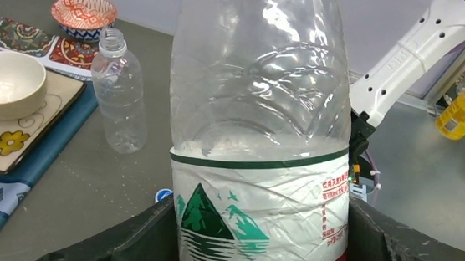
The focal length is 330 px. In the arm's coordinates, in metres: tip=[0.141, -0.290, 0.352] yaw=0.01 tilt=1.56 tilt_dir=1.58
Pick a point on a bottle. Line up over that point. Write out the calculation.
Bottle: at (115, 68)
Spot straight below the gripper: (260, 196)
Error right in the image ≈ -0.159 m
Error up in the image ≈ 0.261 m
Image right, in the arm's axes = (cos(yaw), sin(yaw)) = (cos(0.01), sin(0.01)) = (1.000, 0.010)
Image up, in the arm's axes = (-sin(yaw), cos(yaw)) = (-0.010, 1.000)
Move = error right × image right + error up × image up = -0.159 × (1.000, 0.010) + 0.261 × (-0.010, 1.000) = (-0.162, 0.259) m
Target = tip + move = (0.141, -0.290) + (-0.162, 0.259) = (-0.021, -0.031) m
Distance to move = √((-0.162)² + 0.259²) = 0.305 m
Lined up to begin with (within 0.02 m)? 0.305 ≥ 0.02, so no
